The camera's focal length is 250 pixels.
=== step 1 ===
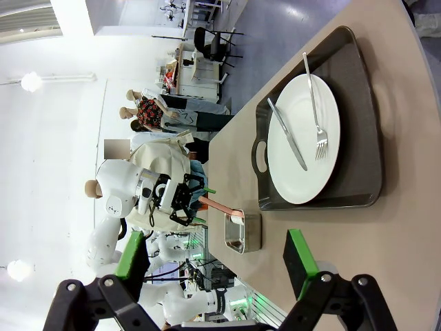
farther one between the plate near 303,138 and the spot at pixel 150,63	The spot at pixel 150,63
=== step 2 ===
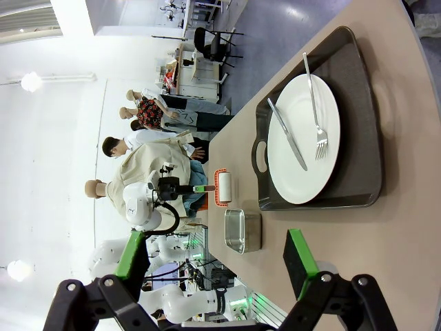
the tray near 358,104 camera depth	1.1 feet
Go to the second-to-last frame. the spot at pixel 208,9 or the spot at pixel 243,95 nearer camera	The spot at pixel 243,95
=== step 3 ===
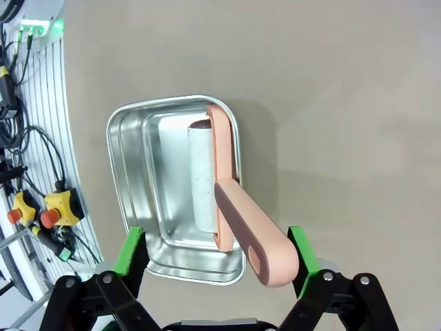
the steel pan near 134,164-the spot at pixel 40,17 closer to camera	The steel pan near 134,164
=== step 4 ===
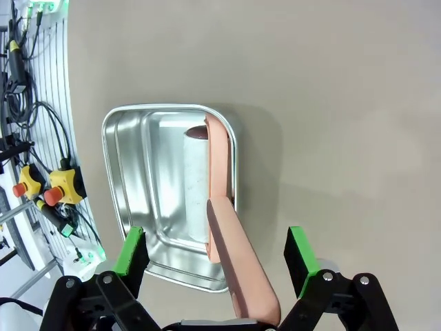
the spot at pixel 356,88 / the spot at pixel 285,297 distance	0.8 feet
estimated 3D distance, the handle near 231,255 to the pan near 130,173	0.5 feet
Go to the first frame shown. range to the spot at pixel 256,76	9.1 feet
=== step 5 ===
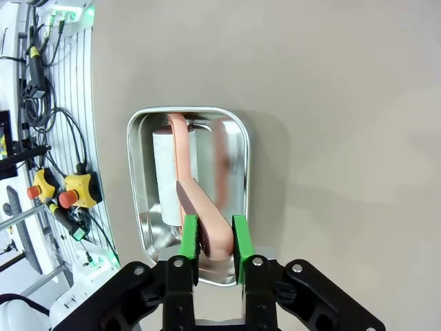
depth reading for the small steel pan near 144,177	0.9 feet
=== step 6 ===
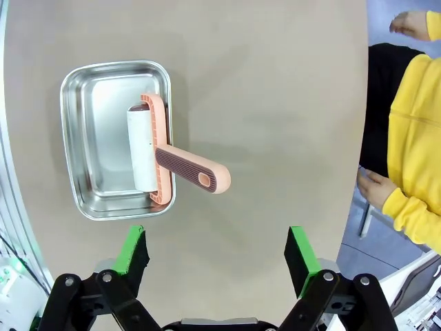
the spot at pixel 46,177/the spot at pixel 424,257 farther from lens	The spot at pixel 424,257
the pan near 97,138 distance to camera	1.0 feet
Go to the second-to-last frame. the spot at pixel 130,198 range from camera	1.1 feet
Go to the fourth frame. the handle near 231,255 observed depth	0.4 feet
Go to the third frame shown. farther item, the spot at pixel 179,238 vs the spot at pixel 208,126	The spot at pixel 179,238
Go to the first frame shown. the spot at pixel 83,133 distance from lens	14.1 feet
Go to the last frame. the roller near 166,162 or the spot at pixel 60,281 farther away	The roller near 166,162
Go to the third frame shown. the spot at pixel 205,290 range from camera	1.0 feet
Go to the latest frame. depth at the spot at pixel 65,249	1.1 feet
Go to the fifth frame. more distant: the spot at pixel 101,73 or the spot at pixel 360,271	The spot at pixel 101,73
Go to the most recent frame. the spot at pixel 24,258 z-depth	1.5 feet
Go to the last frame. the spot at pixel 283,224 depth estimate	1.4 feet
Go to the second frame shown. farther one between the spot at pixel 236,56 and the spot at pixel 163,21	The spot at pixel 163,21
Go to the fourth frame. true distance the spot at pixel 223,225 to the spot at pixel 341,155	0.4 feet
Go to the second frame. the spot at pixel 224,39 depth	11.9 feet
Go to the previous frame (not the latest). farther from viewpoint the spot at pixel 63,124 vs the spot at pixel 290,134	The spot at pixel 63,124
